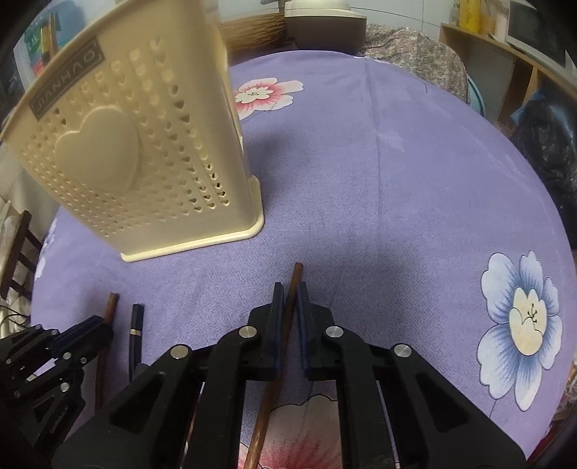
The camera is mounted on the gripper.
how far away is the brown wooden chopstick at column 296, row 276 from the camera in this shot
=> About 13.3 centimetres
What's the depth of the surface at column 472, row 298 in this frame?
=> About 10.8 centimetres
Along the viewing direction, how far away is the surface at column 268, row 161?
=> About 19.5 centimetres
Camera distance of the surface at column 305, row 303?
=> About 10.3 centimetres
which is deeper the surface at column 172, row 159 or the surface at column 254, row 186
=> The surface at column 254, row 186
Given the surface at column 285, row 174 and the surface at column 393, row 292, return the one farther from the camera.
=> The surface at column 285, row 174
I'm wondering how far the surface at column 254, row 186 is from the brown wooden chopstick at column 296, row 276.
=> About 7.8 centimetres
